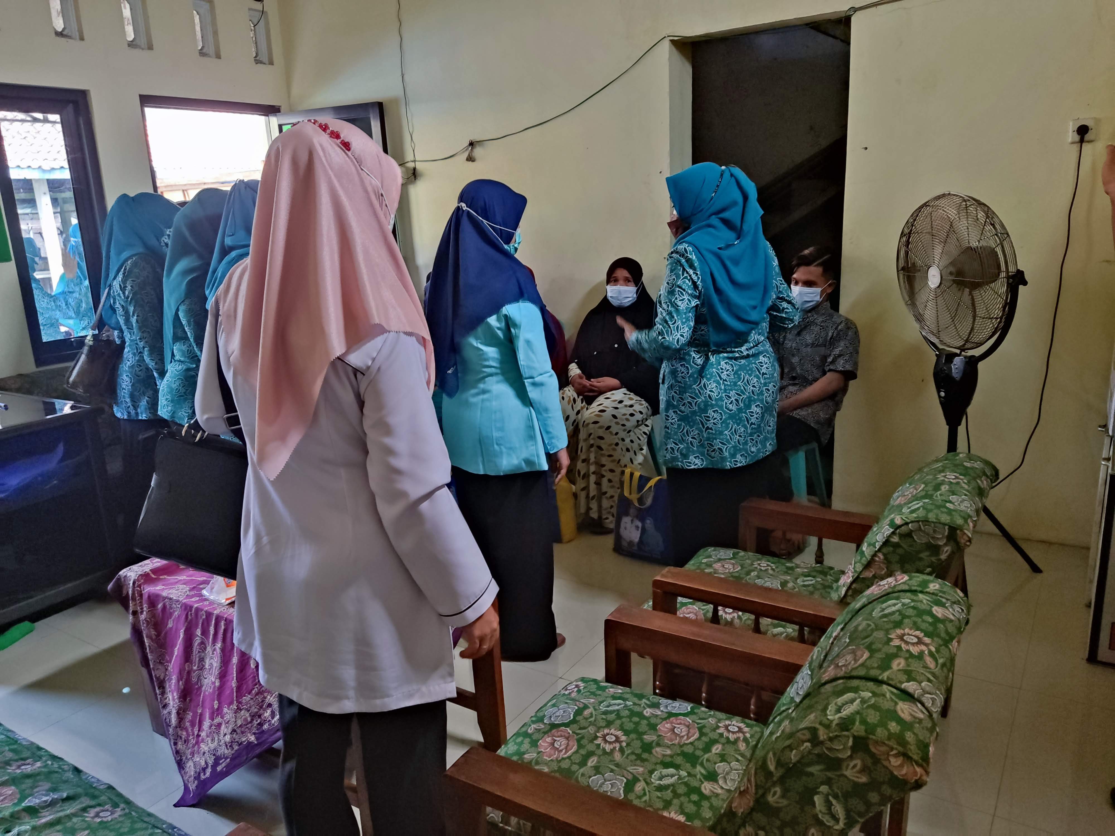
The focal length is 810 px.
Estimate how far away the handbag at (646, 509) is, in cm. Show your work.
Edge pixels: (634, 467), (634, 558)
Physical size ≈ 37.6 cm
Apparent size = 558 − 467 = 91 px
Depth = focal length × physical size / apparent size = 810 × 37.6 / 91 = 334.7 cm
